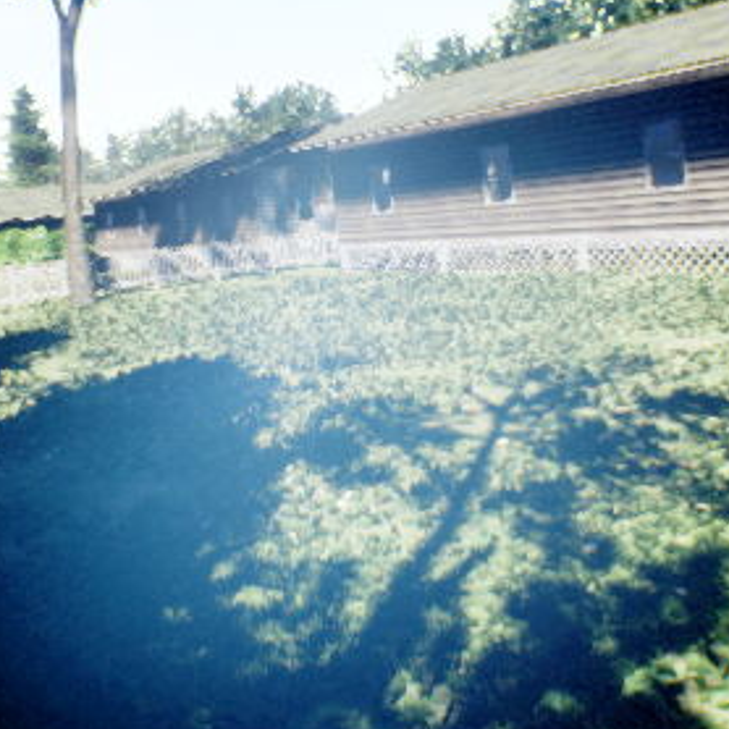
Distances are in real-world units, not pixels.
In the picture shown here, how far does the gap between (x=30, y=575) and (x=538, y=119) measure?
18469 millimetres

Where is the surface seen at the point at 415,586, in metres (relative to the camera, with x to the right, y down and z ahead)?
(0.27, 1.21, 4.98)

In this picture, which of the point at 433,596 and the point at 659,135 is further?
the point at 659,135

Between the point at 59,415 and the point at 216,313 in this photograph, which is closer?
the point at 59,415

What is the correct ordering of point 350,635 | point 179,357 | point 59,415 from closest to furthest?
point 350,635, point 59,415, point 179,357

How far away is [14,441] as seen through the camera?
906 centimetres

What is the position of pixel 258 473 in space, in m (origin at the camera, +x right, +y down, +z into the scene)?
(-0.93, 0.90, 7.41)

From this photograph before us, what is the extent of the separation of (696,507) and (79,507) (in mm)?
4597

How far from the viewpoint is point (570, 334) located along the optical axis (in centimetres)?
1283

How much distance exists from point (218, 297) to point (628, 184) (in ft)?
35.7

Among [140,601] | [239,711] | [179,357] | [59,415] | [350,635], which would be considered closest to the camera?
[239,711]

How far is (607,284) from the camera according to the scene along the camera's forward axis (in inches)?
723

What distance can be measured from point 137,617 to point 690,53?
16635 millimetres

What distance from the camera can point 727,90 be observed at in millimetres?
17135

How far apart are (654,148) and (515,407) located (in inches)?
629

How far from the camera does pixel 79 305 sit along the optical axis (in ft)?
78.6

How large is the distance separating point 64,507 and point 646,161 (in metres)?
16.1

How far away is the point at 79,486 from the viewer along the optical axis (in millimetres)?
7448

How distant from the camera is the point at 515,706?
151 inches

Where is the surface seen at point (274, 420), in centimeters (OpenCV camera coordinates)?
(-99, 57, 922)

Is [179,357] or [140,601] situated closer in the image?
[140,601]

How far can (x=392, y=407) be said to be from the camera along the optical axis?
9.46 metres

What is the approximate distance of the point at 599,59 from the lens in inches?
821
